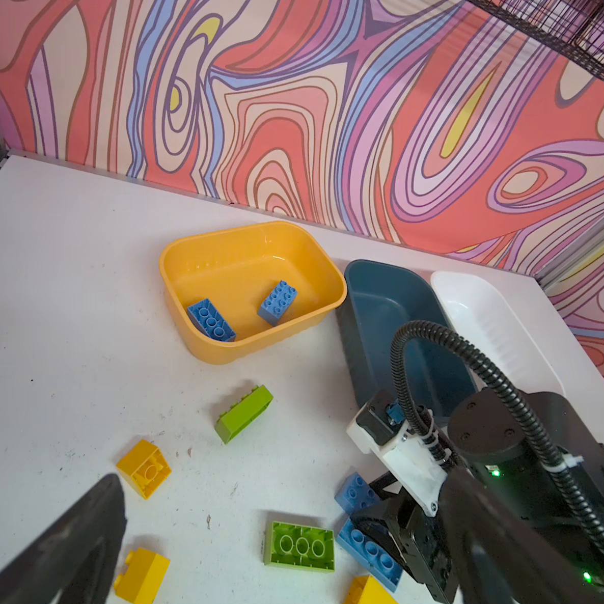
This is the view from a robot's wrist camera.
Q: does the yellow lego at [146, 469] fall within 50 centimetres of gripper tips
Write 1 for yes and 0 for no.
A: 1
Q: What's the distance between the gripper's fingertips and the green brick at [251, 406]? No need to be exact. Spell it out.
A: Twenty-nine centimetres
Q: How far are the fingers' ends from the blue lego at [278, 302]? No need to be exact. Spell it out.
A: Forty centimetres
